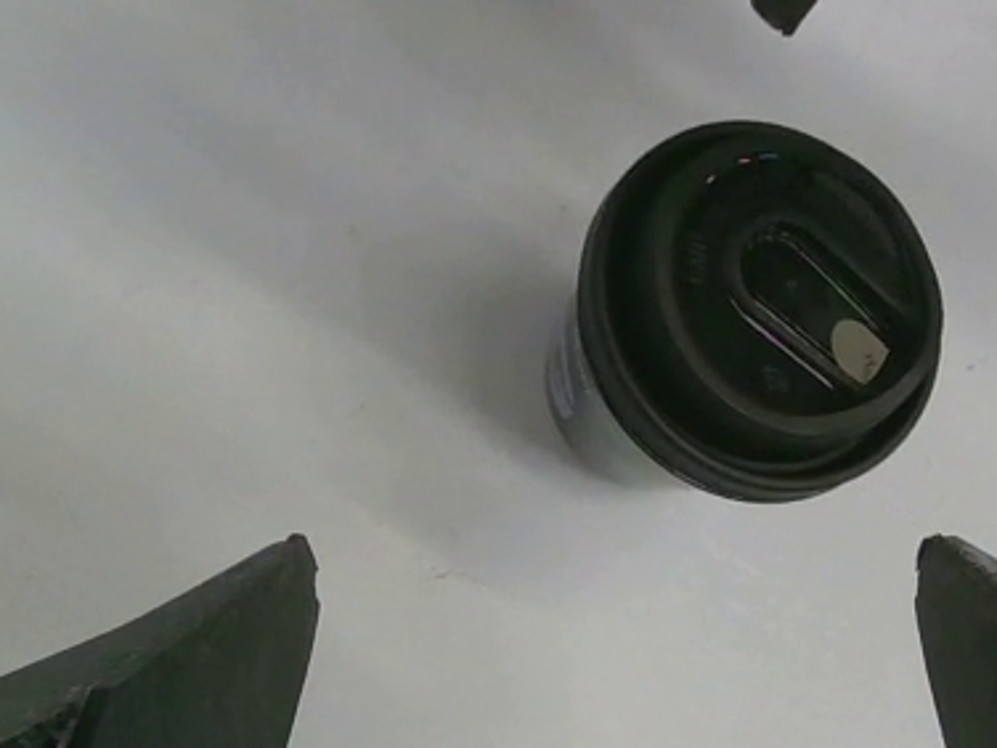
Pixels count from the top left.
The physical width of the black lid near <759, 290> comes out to 83 mm.
